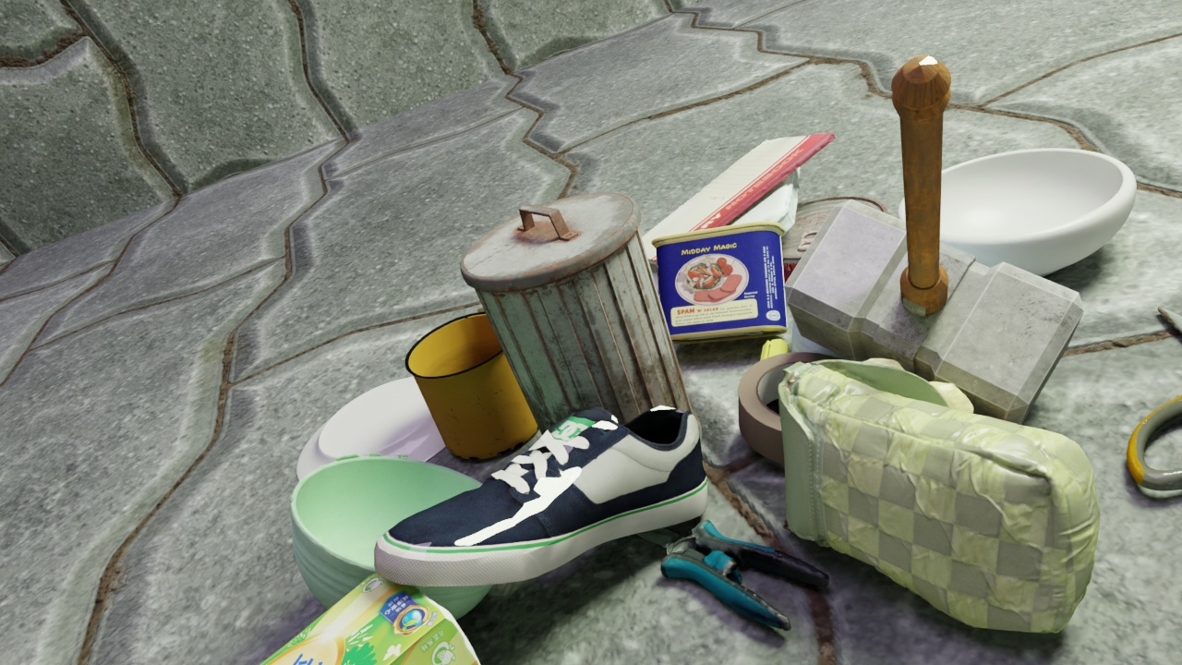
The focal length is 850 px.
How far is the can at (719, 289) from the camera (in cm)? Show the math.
Opposite edges: (657, 282), (784, 282)
Actual span: about 11.2 cm
Apparent span = 784 - 657 = 127 px
Depth = focal length * actual span / apparent span = 850 * 11.2 / 127 = 75.0 cm
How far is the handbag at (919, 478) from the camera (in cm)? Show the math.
Opposite edges: (781, 426), (1095, 555)
Actual span: about 19.2 cm
Apparent span = sqrt((1095 - 781)^2 + (555 - 426)^2) = 339 px
Depth = focal length * actual span / apparent span = 850 * 19.2 / 339 = 48.1 cm
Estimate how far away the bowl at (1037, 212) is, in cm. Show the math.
Opposite edges: (939, 209), (1131, 209)
Actual span: about 16.1 cm
Apparent span = 1131 - 939 = 192 px
Depth = focal length * actual span / apparent span = 850 * 16.1 / 192 = 71.3 cm
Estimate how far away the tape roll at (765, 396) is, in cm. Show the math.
Opposite edges: (810, 352), (763, 457)
Actual span: about 8.2 cm
Apparent span = sqrt((810 - 763)^2 + (457 - 352)^2) = 115 px
Depth = focal length * actual span / apparent span = 850 * 8.2 / 115 = 60.6 cm
